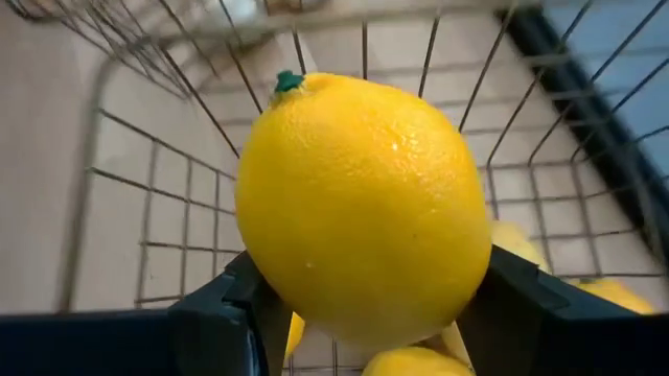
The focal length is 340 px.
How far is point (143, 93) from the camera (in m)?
0.286
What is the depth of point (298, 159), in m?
0.064
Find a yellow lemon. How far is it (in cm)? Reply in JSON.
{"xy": [360, 204], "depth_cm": 6.3}
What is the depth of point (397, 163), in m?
0.063
